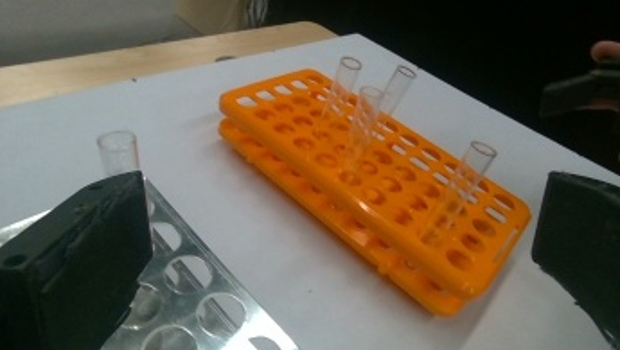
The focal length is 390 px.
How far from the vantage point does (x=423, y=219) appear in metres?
0.265

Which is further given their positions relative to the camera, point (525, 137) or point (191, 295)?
point (525, 137)

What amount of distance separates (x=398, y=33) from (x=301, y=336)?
1.227 metres

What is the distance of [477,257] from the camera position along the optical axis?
0.821 ft

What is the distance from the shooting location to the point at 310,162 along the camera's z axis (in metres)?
0.283

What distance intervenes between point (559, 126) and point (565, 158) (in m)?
0.587

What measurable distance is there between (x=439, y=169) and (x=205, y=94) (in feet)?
0.807

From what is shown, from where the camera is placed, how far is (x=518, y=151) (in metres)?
0.476

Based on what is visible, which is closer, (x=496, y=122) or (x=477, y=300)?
(x=477, y=300)

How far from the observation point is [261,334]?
0.152 meters

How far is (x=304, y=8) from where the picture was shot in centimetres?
145.4

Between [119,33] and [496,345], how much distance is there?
205.1 cm

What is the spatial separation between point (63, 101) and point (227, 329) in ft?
0.981

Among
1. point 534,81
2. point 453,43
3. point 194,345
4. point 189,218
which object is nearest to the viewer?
point 194,345

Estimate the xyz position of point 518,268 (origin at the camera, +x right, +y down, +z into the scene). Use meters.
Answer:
(0.172, 0.077, 0.324)

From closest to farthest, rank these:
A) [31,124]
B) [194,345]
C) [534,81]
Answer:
1. [194,345]
2. [31,124]
3. [534,81]

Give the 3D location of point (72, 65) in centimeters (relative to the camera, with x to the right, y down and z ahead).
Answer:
(-26.2, -12.1, 42.2)

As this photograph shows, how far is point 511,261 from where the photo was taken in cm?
32.8

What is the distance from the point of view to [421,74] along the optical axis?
585mm

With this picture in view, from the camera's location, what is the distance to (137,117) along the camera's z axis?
0.351m

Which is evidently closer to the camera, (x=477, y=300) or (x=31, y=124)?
(x=477, y=300)

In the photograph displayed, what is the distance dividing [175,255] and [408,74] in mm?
200

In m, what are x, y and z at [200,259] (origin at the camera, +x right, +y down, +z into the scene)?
(-0.049, 0.037, 0.171)
